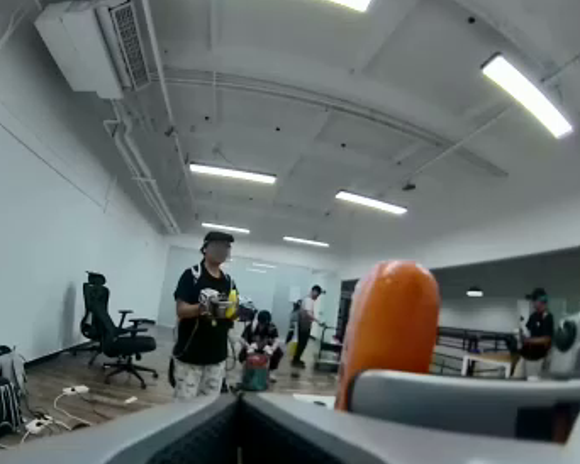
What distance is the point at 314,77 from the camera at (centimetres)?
Looks like 242.4 centimetres.
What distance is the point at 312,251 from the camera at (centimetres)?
Looks like 580.6 centimetres.
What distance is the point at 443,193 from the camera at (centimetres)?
Looks like 432.2 centimetres.
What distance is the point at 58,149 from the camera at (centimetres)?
Looks like 177.6 centimetres.
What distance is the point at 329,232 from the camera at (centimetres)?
Looks like 598.7 centimetres.
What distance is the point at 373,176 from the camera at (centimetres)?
Looks like 429.1 centimetres.
